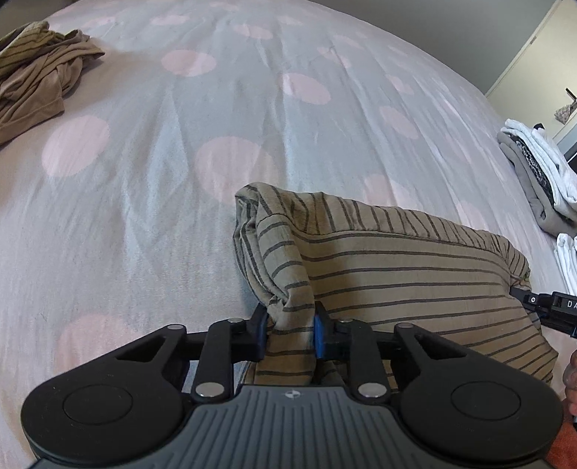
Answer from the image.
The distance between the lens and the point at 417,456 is 36 millimetres.
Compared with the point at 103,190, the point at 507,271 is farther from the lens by 79 millimetres.
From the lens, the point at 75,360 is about 112 millimetres away.
